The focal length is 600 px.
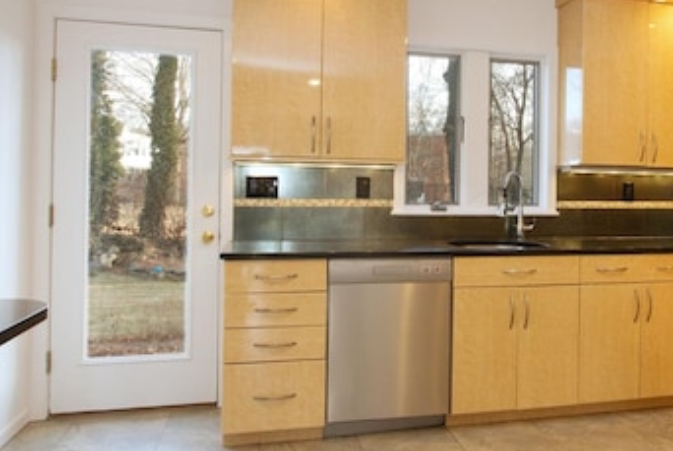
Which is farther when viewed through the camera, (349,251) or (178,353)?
(178,353)

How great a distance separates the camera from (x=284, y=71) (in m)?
3.23

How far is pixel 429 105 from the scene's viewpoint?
372 centimetres

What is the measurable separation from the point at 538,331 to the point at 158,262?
213cm

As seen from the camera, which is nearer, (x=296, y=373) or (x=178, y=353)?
(x=296, y=373)

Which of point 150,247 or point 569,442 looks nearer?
point 569,442

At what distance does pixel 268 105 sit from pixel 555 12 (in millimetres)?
1962

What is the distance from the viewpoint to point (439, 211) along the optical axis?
11.9 ft

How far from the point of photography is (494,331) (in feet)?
10.2

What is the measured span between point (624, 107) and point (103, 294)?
3198 millimetres

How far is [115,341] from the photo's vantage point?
3578mm

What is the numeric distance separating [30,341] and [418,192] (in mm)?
2240

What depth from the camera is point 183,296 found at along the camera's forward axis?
3.58m

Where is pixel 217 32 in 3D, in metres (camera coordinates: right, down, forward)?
(-0.65, -1.10, 3.47)

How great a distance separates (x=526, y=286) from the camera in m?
3.09

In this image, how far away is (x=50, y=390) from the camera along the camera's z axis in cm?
353

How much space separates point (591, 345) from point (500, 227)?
91 cm

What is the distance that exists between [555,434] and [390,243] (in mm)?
1317

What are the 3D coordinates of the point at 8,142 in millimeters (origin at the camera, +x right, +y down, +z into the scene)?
(-1539, -409, 3144)

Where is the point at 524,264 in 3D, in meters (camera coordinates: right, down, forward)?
(1.00, 0.21, 3.09)

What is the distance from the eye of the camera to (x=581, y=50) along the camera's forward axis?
3386 millimetres
